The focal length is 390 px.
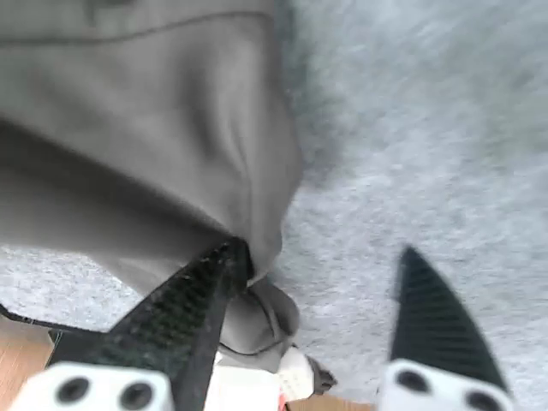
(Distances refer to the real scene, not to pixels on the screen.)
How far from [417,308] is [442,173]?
0.065 meters

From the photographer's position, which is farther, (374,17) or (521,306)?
(521,306)

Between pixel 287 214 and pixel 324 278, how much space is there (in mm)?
50

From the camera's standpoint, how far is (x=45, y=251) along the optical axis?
198 mm

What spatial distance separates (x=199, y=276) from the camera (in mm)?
113

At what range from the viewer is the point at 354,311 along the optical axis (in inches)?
8.63

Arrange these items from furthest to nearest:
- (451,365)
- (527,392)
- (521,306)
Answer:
(527,392) > (521,306) > (451,365)

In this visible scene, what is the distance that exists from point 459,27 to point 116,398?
0.397 feet

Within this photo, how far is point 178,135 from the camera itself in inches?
5.21

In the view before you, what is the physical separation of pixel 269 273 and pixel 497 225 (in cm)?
10.6

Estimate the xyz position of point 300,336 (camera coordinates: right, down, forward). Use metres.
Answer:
(0.012, 0.083, 0.245)

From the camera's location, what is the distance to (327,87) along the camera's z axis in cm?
12.3

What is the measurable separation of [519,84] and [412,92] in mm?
31

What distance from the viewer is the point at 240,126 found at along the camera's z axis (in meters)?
0.123

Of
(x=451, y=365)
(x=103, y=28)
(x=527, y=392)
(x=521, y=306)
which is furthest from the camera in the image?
(x=527, y=392)

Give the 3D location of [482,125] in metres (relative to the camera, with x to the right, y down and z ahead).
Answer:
(0.067, -0.027, 0.128)

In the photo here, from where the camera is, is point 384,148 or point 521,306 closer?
point 384,148

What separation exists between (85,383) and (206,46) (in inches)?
3.54

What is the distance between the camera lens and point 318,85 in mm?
122

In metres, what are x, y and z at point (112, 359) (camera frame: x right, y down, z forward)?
(-0.035, 0.032, 0.081)

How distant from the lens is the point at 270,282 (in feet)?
0.668

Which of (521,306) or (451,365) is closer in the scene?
(451,365)

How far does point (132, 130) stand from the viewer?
0.133 meters
